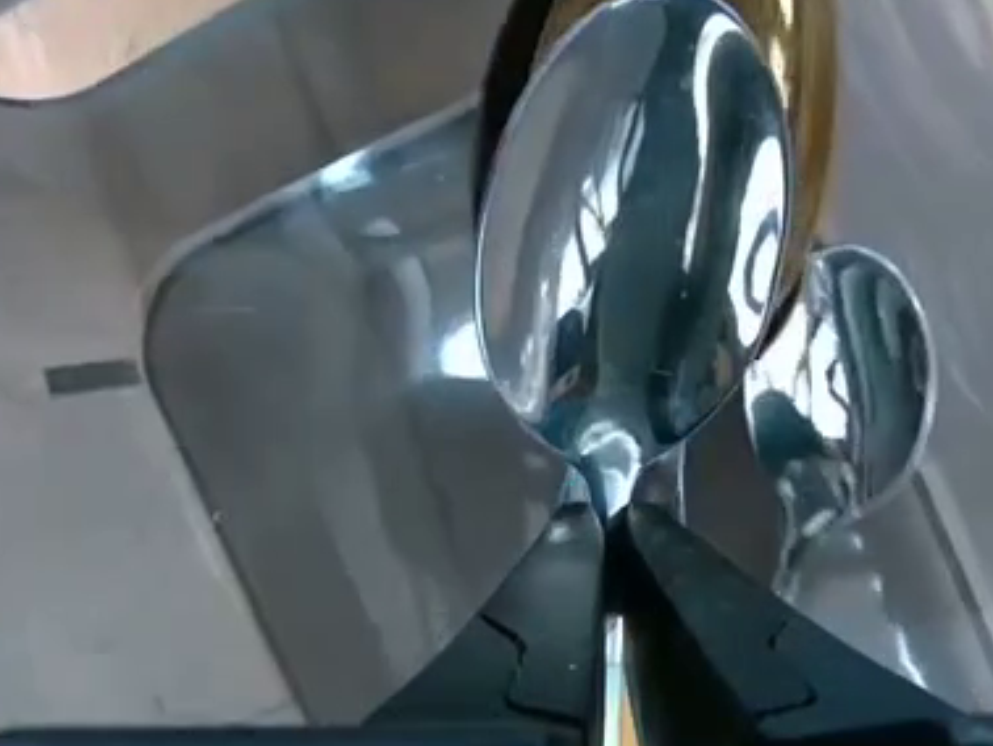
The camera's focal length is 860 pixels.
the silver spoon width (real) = 3.9 cm.
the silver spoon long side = 5.6 cm.
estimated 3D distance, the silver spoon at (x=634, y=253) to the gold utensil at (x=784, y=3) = 3.7 cm.
